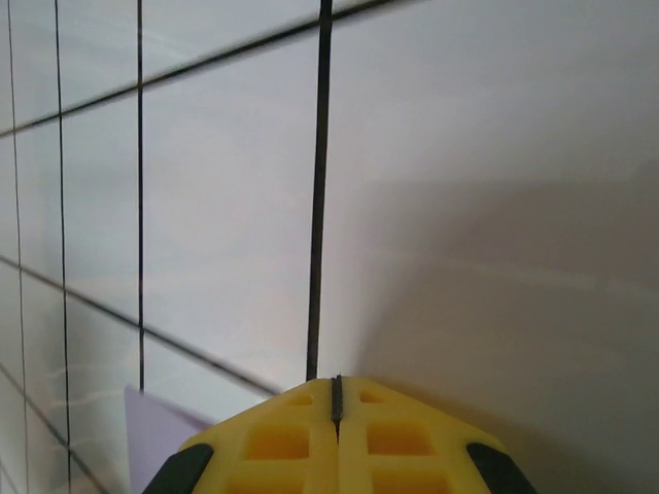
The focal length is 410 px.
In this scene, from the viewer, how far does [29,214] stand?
277 mm

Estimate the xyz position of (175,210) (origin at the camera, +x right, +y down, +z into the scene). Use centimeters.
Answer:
(-5.7, -1.5, 14.9)

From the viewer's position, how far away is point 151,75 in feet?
0.51

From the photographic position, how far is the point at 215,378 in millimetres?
138

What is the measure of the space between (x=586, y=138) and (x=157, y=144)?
5.62 inches

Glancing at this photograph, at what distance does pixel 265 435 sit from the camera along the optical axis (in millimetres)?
71

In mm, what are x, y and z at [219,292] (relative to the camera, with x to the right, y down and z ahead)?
(-36, 14, 134)

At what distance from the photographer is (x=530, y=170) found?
71 millimetres

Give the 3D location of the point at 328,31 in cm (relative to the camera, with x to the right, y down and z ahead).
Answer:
(0.0, -5.4, 9.8)

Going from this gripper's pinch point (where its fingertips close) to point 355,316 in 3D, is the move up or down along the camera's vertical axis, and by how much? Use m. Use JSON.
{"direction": "up", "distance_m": 0.019}

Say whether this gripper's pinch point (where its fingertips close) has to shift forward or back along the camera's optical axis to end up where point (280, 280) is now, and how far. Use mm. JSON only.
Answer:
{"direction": "forward", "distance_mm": 21}

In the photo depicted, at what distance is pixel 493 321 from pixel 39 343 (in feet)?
1.02

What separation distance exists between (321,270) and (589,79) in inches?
2.65

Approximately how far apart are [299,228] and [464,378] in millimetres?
55

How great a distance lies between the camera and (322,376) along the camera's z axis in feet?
0.35

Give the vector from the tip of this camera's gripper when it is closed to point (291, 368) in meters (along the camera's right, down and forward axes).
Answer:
(-0.012, -0.002, 0.020)

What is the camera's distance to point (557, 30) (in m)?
0.07

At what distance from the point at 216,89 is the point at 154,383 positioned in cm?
11.9

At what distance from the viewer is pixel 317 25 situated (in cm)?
10.0

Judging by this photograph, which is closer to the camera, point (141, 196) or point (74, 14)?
point (141, 196)

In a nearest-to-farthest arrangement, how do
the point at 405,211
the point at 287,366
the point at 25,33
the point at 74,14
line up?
the point at 405,211
the point at 287,366
the point at 74,14
the point at 25,33

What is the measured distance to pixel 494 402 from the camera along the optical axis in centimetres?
7.7

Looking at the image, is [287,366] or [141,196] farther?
[141,196]

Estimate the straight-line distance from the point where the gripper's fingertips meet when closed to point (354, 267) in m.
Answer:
0.03

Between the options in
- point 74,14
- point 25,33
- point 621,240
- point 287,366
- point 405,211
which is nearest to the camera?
point 621,240

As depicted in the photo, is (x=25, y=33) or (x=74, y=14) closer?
(x=74, y=14)

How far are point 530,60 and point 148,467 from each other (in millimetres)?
202
